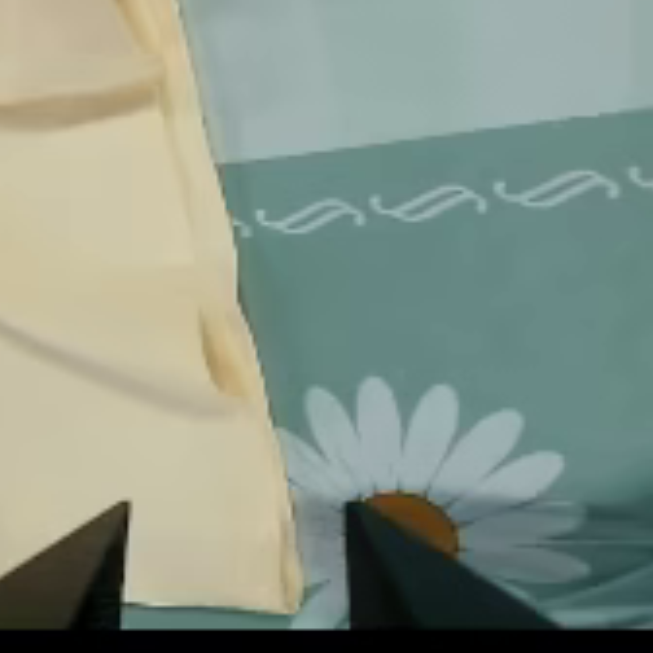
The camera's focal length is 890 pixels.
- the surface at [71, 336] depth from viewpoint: 0.303 m
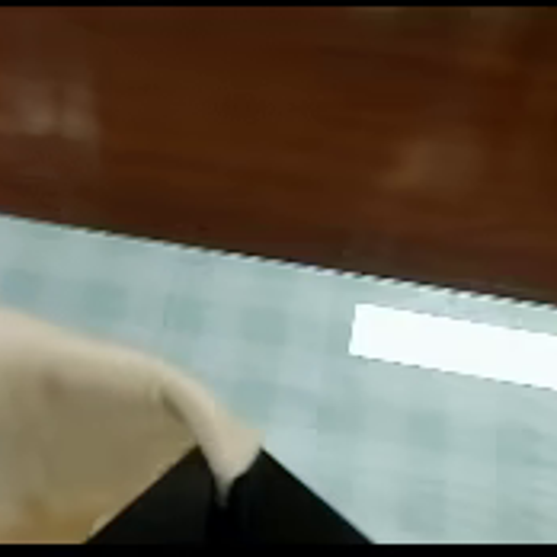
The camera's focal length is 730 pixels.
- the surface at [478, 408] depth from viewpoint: 0.653 m
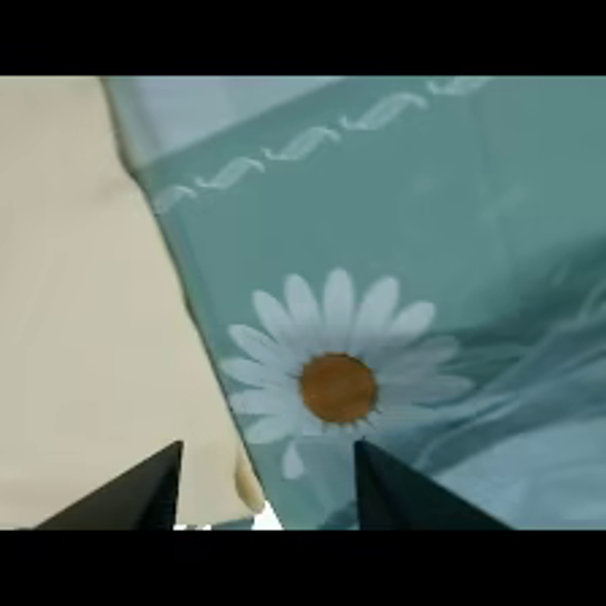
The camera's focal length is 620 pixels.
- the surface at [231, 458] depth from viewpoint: 0.337 m
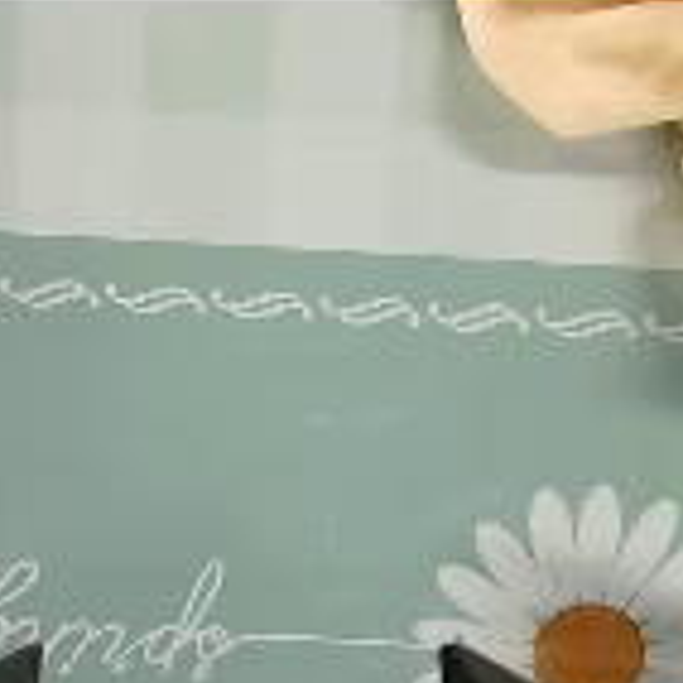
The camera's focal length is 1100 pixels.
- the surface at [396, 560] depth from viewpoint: 0.379 m
